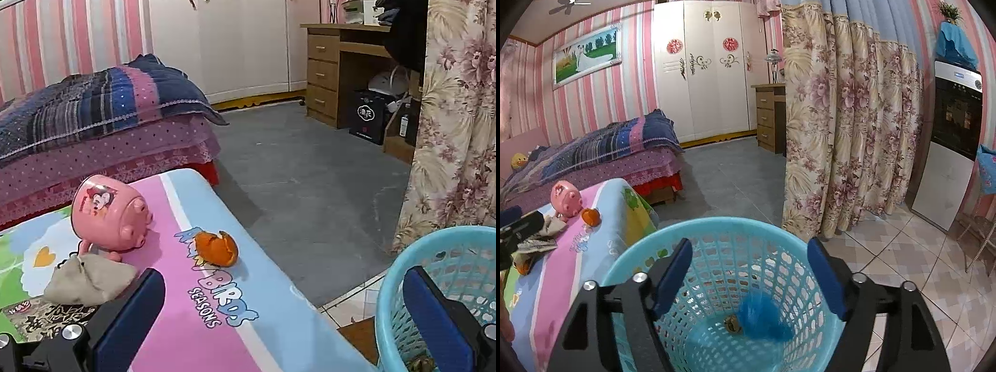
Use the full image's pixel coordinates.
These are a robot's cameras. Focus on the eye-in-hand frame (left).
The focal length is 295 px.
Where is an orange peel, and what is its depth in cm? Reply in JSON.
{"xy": [216, 248], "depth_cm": 25.8}
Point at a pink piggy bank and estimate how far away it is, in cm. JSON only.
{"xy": [111, 214], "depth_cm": 25.4}
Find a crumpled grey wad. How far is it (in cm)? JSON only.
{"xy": [89, 279], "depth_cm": 21.9}
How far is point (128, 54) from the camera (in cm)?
232.5
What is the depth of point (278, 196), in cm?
130.1
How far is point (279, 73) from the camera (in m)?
2.555
